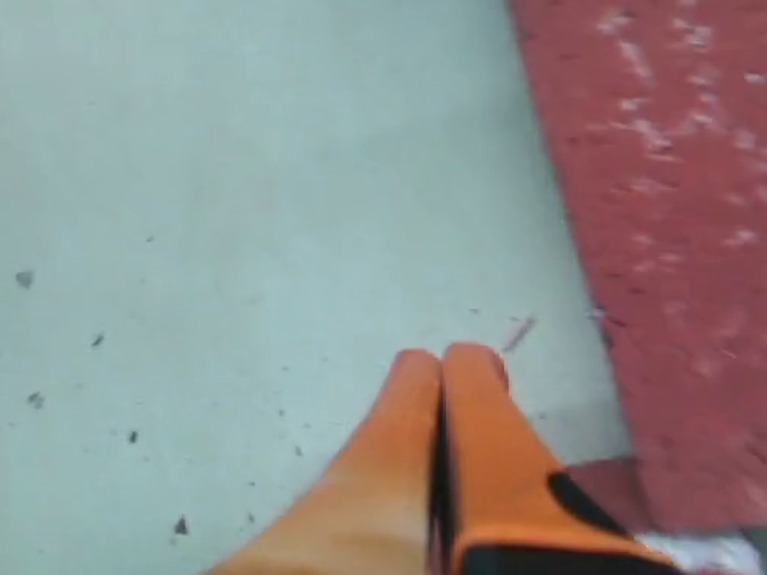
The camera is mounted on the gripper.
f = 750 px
distance gripper fingertips→the brick at x=726, y=146? Reply in plain English.
About 7.5 centimetres straight-line.
